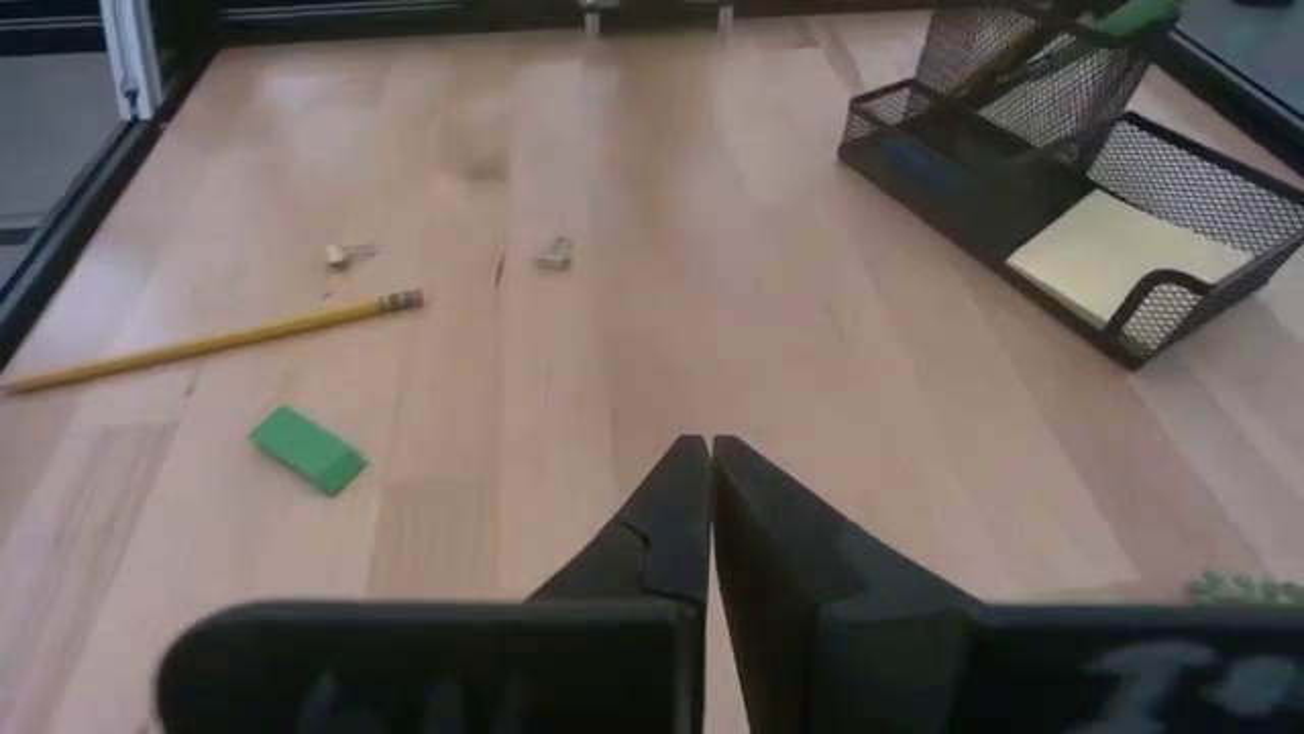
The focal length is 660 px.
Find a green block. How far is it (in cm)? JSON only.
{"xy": [292, 439], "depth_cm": 27.6}
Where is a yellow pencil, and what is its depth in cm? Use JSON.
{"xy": [396, 302], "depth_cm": 33.1}
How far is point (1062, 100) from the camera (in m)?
0.34
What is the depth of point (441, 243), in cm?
36.2
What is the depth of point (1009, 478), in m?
0.27
